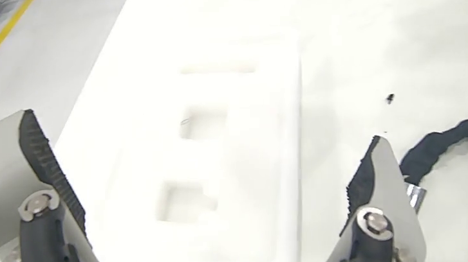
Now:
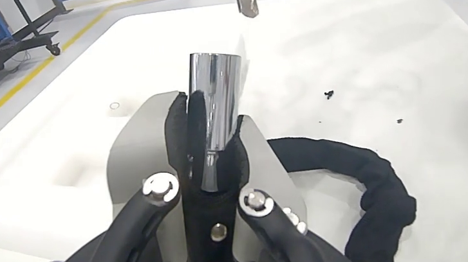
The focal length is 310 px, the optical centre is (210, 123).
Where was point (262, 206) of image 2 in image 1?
moved
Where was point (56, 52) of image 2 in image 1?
out of view
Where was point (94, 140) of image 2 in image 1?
[180, 165]
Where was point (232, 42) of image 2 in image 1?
[289, 39]
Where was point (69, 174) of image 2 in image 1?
[169, 206]
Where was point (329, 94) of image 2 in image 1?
[390, 98]
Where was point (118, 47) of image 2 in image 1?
[148, 27]
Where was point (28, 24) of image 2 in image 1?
out of view
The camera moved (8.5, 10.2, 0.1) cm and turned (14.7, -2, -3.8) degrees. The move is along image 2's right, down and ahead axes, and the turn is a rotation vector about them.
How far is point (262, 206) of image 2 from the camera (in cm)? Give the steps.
Match in image 1: it moved, so can't triangulate
Depth by eye: about 8.4 cm
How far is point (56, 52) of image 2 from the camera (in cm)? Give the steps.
Match in image 1: out of view, so can't triangulate
Depth by eye: about 244.4 cm
